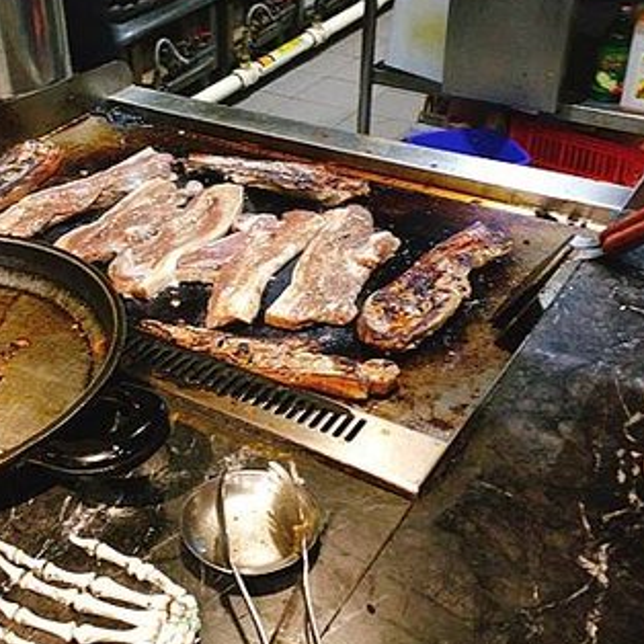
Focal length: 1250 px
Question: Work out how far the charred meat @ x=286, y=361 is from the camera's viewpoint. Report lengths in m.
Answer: About 1.120 m.

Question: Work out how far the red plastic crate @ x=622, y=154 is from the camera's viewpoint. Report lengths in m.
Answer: About 2.035 m.

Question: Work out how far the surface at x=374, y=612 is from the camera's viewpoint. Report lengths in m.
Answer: About 0.901 m.

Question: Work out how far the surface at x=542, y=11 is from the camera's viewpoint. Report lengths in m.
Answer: About 1.880 m.

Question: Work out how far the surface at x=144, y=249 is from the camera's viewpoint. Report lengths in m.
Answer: About 1.329 m.

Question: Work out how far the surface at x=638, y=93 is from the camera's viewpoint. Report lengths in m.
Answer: About 1.908 m.

